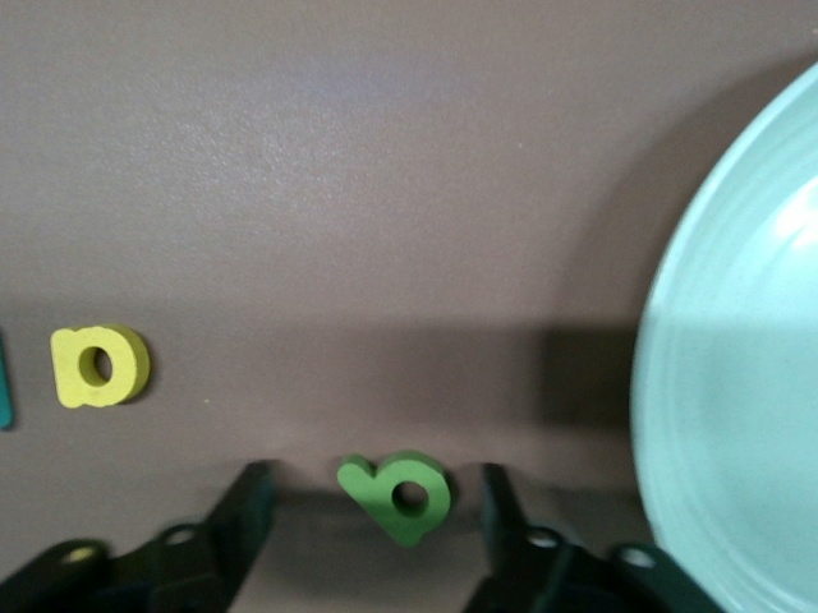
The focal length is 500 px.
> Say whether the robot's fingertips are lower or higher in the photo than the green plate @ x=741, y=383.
The robot's fingertips are lower in the photo.
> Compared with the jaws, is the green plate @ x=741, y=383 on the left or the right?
Pretty sure it's right.
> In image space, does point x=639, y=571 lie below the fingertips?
Yes.
